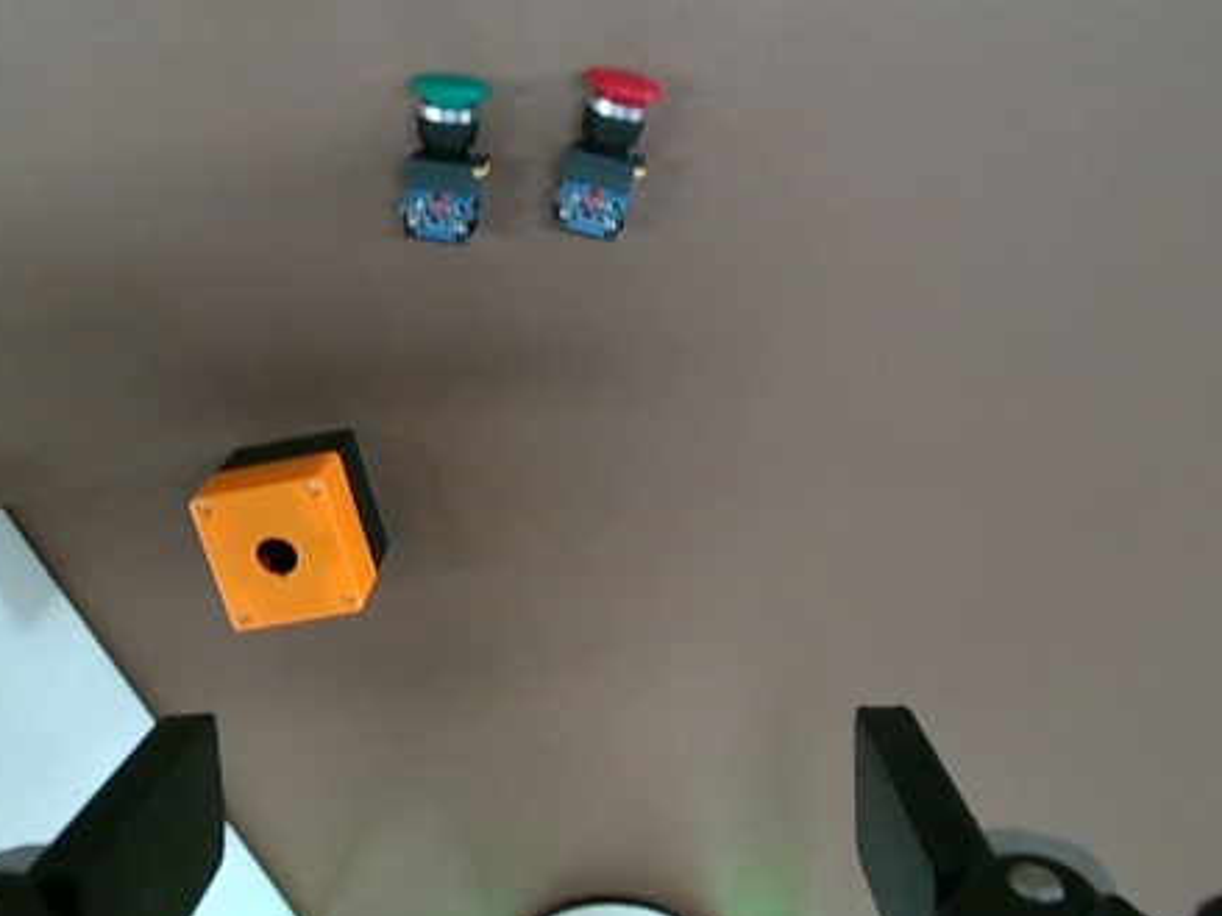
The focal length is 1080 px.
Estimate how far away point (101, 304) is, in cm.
57.7
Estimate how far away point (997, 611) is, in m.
0.623
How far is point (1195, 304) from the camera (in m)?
0.560
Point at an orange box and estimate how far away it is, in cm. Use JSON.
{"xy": [285, 519], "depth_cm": 54.4}
